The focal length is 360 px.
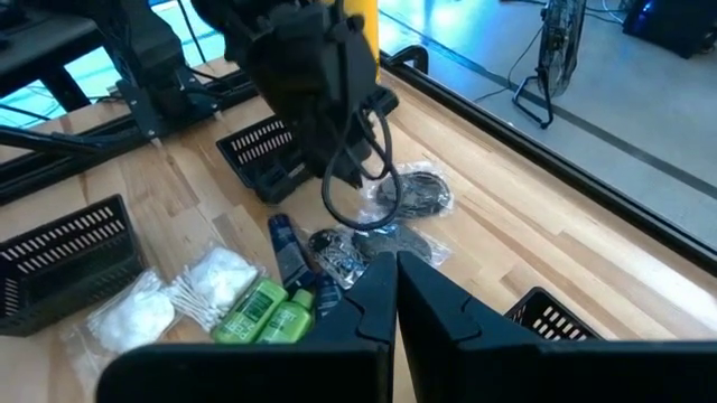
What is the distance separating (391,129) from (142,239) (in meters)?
0.390

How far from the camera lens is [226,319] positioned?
37.2 cm

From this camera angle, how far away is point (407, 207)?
0.467m

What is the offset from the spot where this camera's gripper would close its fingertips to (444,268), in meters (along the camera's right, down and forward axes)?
(0.081, 0.058, 0.312)

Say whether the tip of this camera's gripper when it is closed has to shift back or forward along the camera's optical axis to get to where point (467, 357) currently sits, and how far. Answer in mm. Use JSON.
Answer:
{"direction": "back", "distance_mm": 56}

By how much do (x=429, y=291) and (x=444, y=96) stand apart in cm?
59.0

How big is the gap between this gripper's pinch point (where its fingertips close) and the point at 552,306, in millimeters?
288

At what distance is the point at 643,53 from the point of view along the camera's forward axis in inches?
92.05

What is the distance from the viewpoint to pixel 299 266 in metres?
0.402

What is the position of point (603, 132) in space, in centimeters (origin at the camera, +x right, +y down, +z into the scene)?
(122.6, -36.1, 185.5)

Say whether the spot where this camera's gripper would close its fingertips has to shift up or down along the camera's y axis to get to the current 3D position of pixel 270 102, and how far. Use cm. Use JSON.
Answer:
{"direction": "up", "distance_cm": 11.5}

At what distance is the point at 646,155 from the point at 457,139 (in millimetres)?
1695

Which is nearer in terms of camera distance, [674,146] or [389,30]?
[674,146]

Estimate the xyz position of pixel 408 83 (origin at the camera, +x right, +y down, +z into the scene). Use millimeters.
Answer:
(79, -220, 669)

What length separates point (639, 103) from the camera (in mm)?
1997

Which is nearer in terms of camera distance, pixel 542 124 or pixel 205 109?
pixel 205 109

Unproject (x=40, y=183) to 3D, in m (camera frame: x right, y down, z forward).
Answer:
(-0.487, -0.029, 0.537)

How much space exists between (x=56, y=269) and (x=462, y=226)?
504 millimetres

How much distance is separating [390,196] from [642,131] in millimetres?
1983

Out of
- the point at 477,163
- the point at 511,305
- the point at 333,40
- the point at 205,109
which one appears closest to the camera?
the point at 333,40

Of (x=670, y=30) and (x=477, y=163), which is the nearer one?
(x=477, y=163)

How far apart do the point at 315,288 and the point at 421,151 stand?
272mm

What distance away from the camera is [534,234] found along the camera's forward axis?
1.457 ft

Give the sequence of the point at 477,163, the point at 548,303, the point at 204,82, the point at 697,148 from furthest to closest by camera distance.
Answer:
1. the point at 697,148
2. the point at 204,82
3. the point at 477,163
4. the point at 548,303

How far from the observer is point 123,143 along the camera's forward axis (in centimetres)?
57.6

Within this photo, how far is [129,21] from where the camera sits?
0.473m

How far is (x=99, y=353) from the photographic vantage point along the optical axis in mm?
375
